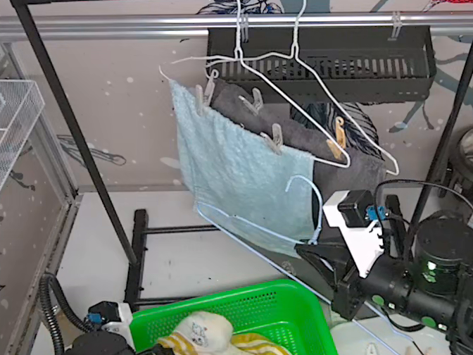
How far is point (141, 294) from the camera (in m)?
1.05
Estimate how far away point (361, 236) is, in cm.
54.3
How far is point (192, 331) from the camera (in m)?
0.81
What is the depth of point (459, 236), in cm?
48.8
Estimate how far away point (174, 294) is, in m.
1.04
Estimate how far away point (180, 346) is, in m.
0.77
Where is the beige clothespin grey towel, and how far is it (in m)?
(255, 107), 0.818 m
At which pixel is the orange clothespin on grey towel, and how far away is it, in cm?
(338, 128), 74.4 cm
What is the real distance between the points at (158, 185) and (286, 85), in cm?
65.2
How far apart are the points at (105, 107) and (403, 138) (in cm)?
67.2
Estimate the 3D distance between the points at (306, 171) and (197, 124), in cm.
22.3
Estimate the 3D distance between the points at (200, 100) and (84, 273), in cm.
49.4
